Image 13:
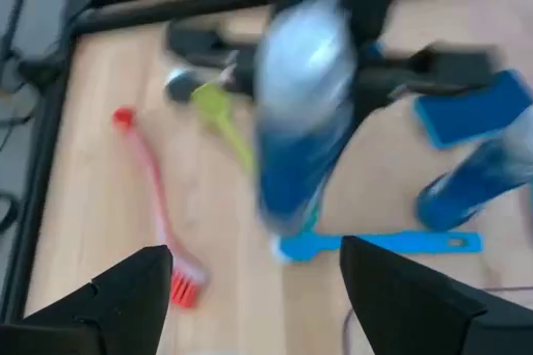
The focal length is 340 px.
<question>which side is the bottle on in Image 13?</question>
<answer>right</answer>
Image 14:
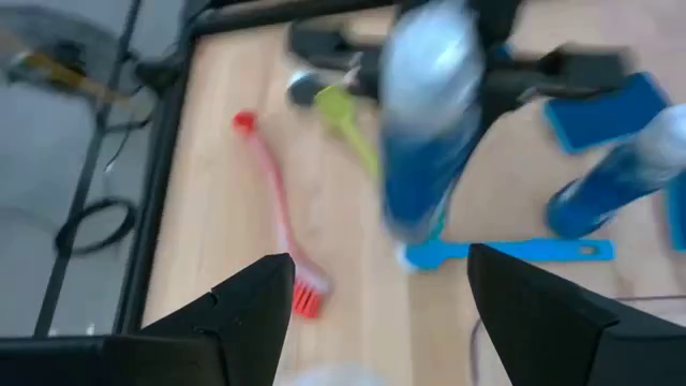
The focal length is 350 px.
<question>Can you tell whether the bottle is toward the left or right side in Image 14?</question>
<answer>right</answer>
